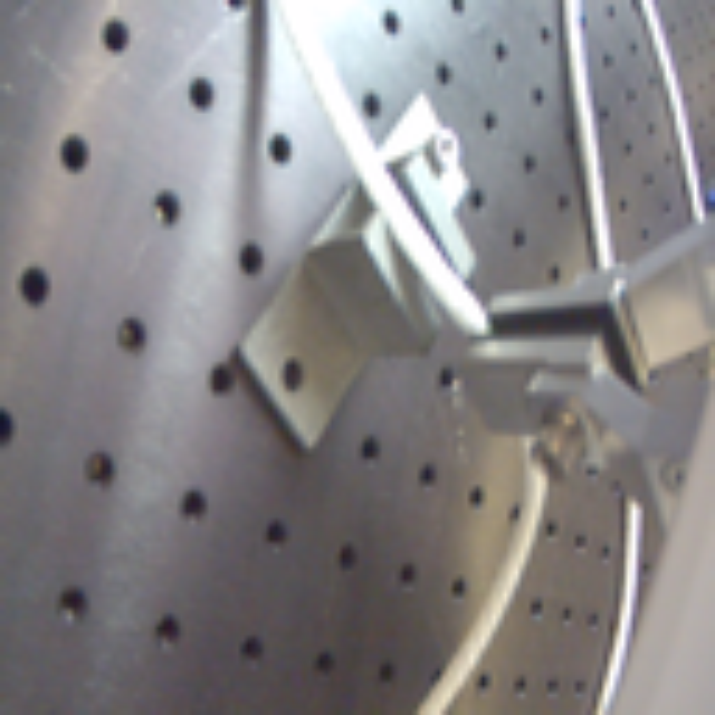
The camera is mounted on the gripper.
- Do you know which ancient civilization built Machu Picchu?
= The Inca
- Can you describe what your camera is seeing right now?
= I see a blurry close-up of a shiny metal surface dotted with holes, with angular metal pieces and several pale curved strips or rods in front of it.
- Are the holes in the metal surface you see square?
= No, they look round.
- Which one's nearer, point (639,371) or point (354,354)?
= point (639,371)
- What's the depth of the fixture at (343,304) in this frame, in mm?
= 158
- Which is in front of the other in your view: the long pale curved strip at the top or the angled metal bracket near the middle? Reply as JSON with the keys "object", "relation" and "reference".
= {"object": "long pale curved strip", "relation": "in front of", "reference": "angled metal bracket"}
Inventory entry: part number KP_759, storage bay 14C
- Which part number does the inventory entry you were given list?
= The part number listed is KP_759.
